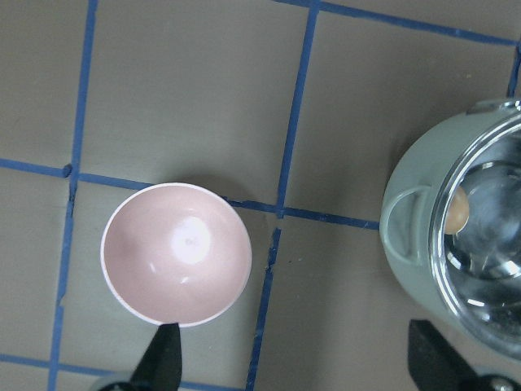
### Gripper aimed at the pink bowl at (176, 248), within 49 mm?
no

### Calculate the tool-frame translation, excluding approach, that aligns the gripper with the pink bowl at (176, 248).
114 mm to the left, then 32 mm down

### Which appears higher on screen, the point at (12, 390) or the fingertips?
the fingertips

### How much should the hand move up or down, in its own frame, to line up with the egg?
12 mm up

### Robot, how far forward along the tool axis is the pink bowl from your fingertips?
271 mm

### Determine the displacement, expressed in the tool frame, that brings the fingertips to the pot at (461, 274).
201 mm to the right, then 54 mm down, then 244 mm forward

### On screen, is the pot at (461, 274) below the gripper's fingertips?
no

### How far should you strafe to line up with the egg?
179 mm to the right

